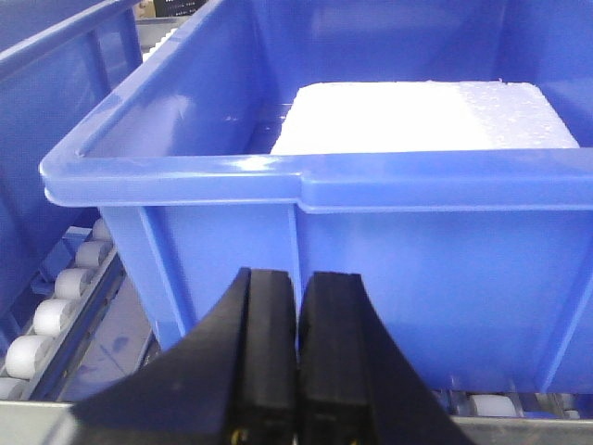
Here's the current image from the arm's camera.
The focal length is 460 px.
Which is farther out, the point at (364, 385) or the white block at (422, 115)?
the white block at (422, 115)
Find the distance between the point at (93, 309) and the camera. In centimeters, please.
35.4 cm
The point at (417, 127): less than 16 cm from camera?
nope
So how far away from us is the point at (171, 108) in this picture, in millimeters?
299 mm
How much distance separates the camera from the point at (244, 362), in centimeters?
8.1 cm
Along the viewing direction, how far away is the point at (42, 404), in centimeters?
27.4 cm
